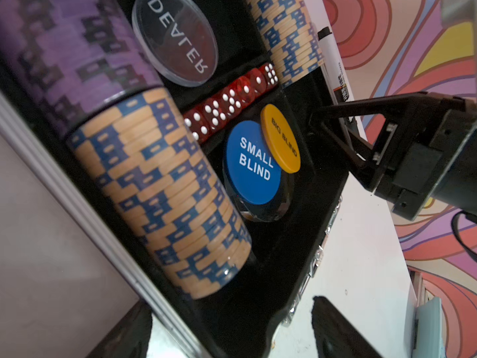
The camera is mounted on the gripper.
The dealer button — how far ahead of the fingertips along the approach axis? Use centimeters. Answer in JSON. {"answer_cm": 7.5}
Would you say the blue disc seen at <253, 164> is left or right of the gripper? Answer in JSON. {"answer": "right"}
distance camera the yellow disc seen at <281, 139>
Use centimeters. Answer in JSON. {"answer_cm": 15.4}
